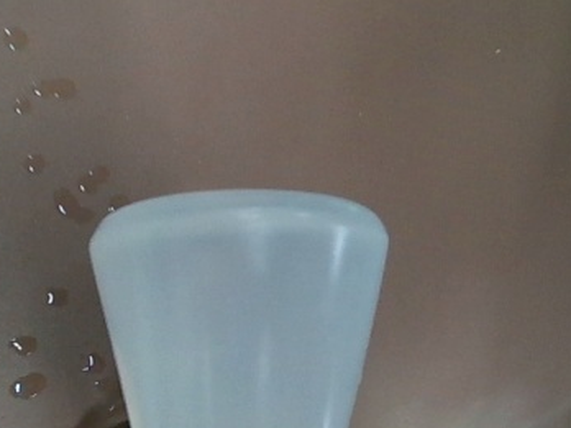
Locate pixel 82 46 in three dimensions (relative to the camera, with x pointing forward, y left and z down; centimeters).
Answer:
(33.5, 10.4, -8.6)

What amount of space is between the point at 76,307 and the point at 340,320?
0.30m

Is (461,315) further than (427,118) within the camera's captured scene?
Yes

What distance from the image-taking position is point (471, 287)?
0.61 m

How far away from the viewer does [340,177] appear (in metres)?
0.46

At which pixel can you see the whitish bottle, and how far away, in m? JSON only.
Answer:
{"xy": [240, 389], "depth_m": 0.120}

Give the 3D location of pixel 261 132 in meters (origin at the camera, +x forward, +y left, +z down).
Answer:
(0.413, 0.015, -0.052)

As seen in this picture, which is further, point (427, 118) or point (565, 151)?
point (565, 151)

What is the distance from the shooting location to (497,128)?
540 mm

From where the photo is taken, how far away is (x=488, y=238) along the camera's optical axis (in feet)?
1.93

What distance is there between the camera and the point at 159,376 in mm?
124

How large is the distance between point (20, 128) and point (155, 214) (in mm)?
238

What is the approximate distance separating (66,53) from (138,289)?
0.797ft

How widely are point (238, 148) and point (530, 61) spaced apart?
276mm

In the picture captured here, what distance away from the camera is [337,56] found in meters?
0.42

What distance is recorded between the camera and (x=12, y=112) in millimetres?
328

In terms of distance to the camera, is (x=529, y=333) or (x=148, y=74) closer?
(x=148, y=74)

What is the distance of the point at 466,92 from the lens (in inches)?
19.80
